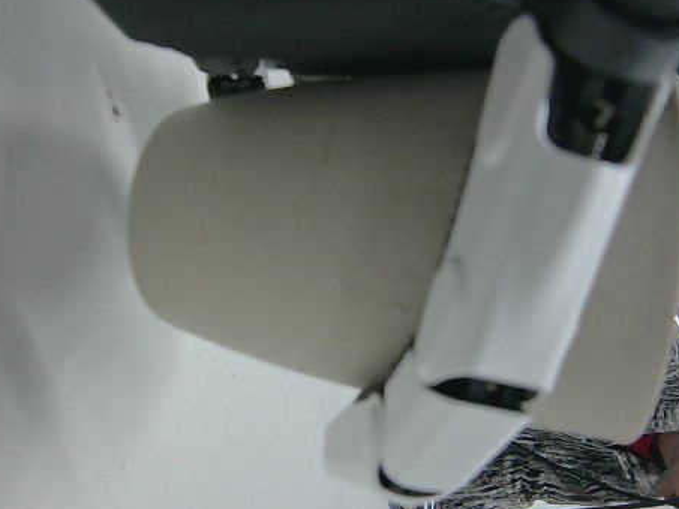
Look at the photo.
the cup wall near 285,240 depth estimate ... 4 in.
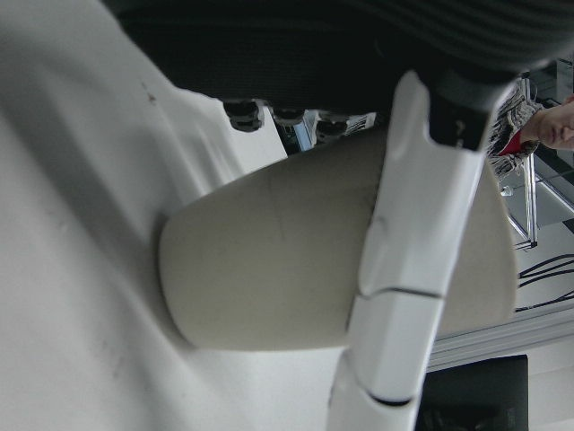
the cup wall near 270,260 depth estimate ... 4 in.
